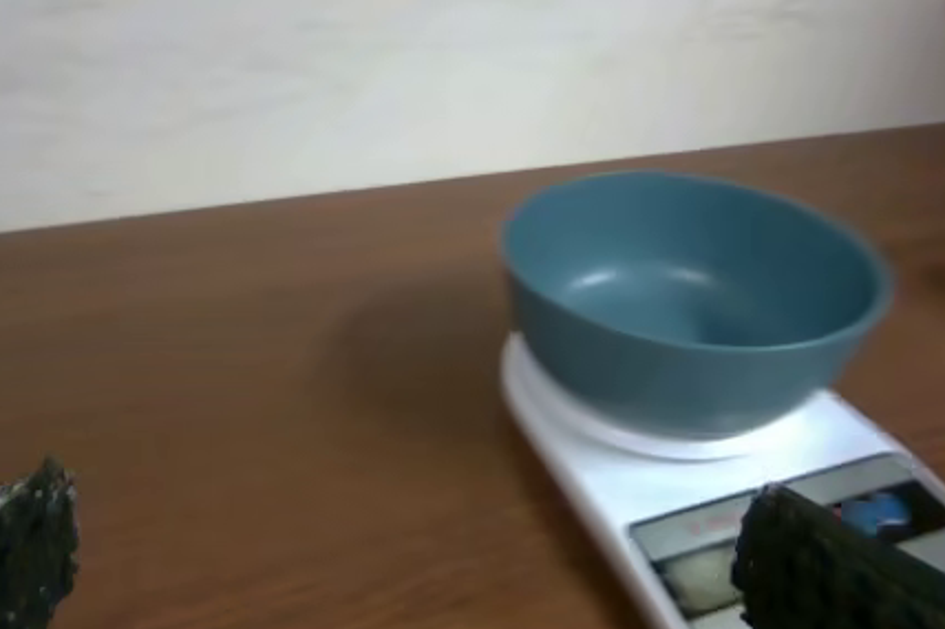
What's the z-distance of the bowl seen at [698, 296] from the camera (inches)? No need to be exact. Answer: Maybe 16 in.
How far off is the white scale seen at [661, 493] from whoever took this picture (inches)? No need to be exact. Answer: It's roughly 12 in from the lens.
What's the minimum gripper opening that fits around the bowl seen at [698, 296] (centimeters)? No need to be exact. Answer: 14 cm, roughly.
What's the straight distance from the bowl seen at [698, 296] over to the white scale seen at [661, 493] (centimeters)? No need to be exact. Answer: About 13 cm, straight-line.
